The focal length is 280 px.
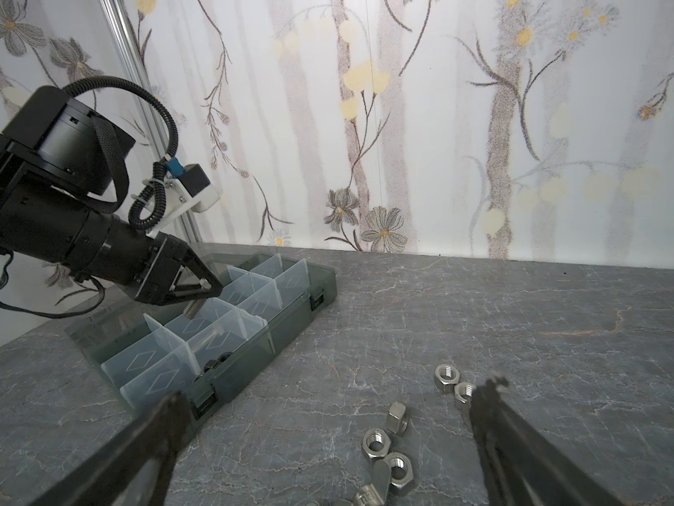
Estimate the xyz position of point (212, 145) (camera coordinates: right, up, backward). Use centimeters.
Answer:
(-31.7, 25.4, -69.8)

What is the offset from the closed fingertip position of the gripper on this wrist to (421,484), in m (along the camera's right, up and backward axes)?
(0.072, -0.126, -0.142)

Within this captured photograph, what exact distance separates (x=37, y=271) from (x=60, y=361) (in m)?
0.239

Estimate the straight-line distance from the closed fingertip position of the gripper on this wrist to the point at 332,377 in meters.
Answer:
0.268

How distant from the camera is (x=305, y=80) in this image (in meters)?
0.554

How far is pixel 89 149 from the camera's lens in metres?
0.228

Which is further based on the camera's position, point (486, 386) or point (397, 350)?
point (397, 350)

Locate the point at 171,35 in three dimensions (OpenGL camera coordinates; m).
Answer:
(-0.380, 0.463, -0.617)

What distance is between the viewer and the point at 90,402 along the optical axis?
361 millimetres

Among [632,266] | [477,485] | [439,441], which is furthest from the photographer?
[632,266]

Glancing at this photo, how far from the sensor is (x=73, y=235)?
23.1 centimetres

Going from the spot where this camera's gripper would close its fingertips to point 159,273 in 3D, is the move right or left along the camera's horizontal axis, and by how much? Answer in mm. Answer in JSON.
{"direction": "left", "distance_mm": 174}

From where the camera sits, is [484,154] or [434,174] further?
[434,174]

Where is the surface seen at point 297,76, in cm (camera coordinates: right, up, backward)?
(-8.1, 32.8, -55.7)

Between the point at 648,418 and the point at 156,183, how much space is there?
19.19 inches

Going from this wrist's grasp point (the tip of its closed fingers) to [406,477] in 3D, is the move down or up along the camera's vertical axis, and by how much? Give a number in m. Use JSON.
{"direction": "down", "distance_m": 0.119}

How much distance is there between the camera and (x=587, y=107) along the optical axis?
0.423 metres

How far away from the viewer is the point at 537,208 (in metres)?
0.493

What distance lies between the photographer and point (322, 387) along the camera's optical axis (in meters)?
0.335

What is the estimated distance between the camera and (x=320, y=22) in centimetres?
50.3

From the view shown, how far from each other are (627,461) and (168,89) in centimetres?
94.3

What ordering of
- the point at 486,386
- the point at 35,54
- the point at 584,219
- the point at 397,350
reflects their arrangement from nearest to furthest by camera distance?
the point at 486,386, the point at 397,350, the point at 584,219, the point at 35,54

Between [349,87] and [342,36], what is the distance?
0.076m

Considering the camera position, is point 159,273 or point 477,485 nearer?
point 477,485

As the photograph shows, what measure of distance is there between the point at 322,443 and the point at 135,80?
841 mm

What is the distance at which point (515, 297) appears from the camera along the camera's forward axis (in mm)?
421

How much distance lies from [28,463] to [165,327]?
17.8cm
